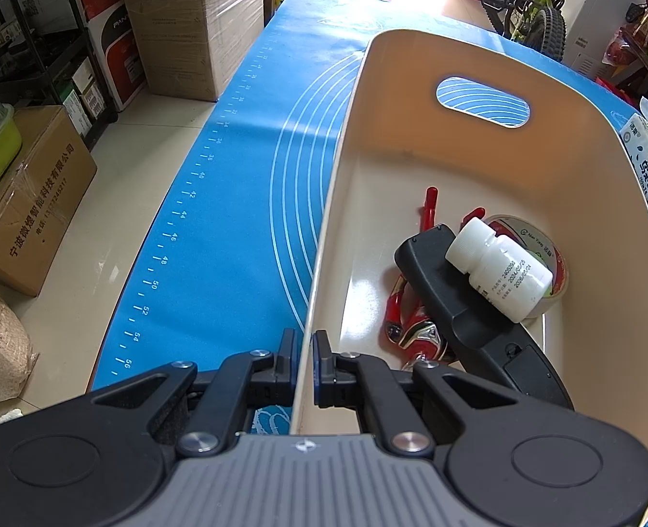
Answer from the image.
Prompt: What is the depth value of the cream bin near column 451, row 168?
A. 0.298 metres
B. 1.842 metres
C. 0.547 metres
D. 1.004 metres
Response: A

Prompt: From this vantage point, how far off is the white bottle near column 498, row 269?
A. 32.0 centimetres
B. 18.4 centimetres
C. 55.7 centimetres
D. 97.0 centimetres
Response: B

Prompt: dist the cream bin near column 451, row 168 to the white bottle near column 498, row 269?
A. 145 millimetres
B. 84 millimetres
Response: A

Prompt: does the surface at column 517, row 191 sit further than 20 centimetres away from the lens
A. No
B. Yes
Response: B

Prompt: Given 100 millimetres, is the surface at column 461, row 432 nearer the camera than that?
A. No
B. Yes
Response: B

